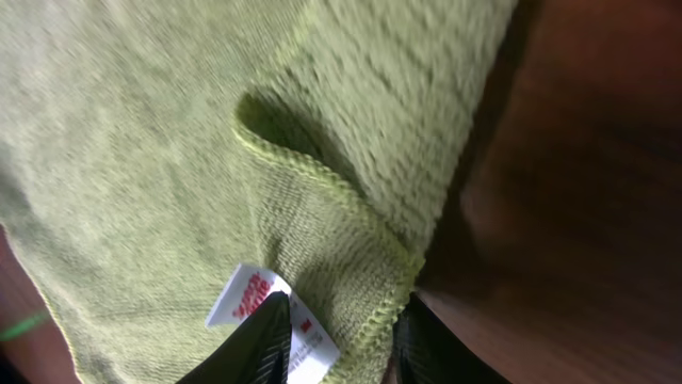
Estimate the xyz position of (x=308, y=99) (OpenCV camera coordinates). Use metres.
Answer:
(-0.008, -0.024, 0.093)

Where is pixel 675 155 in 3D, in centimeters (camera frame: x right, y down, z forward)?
(6.8, -0.7, 6.9)

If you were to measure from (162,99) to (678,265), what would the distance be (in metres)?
0.154

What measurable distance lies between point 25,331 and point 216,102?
0.284 m

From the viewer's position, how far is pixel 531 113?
0.253 feet

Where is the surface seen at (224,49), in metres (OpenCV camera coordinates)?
(-0.035, -0.044, 0.107)

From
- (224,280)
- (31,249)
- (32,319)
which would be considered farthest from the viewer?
(32,319)

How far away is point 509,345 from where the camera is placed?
0.315 ft

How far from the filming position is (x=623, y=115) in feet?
0.230

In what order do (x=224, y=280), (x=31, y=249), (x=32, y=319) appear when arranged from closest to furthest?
(x=224, y=280) < (x=31, y=249) < (x=32, y=319)

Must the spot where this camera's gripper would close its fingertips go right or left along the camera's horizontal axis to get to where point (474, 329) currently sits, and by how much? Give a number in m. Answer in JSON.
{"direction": "right", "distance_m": 0.040}

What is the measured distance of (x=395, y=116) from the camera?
0.278 feet

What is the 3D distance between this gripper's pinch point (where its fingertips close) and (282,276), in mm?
24

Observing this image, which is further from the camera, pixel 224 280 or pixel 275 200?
pixel 224 280

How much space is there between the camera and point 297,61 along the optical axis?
0.301 ft

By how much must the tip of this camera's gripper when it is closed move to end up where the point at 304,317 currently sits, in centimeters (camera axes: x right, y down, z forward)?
(-1.0, 0.3, 0.8)

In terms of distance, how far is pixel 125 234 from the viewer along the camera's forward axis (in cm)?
16.1

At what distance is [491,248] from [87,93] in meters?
0.163

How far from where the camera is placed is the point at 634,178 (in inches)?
2.86

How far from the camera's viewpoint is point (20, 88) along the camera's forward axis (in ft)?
0.531

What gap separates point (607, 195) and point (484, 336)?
50mm

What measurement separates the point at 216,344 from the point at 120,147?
0.095m

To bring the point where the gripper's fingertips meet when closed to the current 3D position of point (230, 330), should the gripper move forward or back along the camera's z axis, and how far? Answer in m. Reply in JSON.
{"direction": "forward", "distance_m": 0.052}

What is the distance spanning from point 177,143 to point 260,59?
1.97 inches

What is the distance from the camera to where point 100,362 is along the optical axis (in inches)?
8.50

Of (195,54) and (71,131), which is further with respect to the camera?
(71,131)

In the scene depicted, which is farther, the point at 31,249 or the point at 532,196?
the point at 31,249
